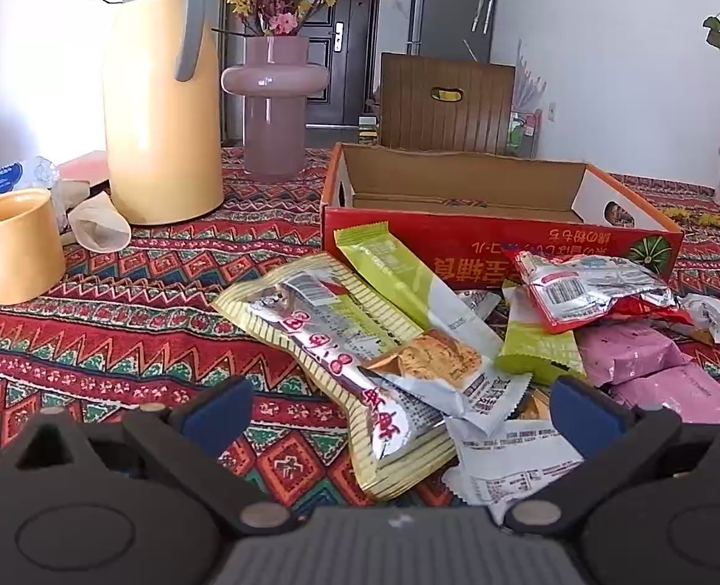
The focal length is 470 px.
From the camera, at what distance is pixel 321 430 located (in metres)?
0.248

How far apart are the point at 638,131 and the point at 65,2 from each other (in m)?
3.327

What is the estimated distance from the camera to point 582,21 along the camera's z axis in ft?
4.926

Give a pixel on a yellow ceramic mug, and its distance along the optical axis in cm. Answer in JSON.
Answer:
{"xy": [13, 244], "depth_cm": 31.1}

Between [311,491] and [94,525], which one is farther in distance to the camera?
[311,491]

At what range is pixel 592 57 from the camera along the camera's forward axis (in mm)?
1477

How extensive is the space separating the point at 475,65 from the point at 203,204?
41.32 inches

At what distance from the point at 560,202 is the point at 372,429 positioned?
470 millimetres

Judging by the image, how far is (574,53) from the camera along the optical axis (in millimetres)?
1618

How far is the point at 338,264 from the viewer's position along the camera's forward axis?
327mm

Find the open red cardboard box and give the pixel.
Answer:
(496,218)

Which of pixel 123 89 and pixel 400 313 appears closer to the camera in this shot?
pixel 400 313

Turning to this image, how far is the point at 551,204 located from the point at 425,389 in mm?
439

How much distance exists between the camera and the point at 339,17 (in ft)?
13.825

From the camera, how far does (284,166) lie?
62.0 centimetres

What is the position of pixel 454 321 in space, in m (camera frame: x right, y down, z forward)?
(0.059, 0.018, 0.290)

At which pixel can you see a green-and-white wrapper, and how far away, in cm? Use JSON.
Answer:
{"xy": [402, 274], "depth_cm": 30.3}

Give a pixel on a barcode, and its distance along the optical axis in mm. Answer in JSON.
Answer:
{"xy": [563, 290], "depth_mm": 299}

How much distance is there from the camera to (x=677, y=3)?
0.904 metres

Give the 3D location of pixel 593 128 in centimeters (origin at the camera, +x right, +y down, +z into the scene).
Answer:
(87.8, -61.6, 152.3)

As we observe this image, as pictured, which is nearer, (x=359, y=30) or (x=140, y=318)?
(x=140, y=318)

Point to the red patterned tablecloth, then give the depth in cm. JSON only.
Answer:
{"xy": [97, 336], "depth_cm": 30.7}
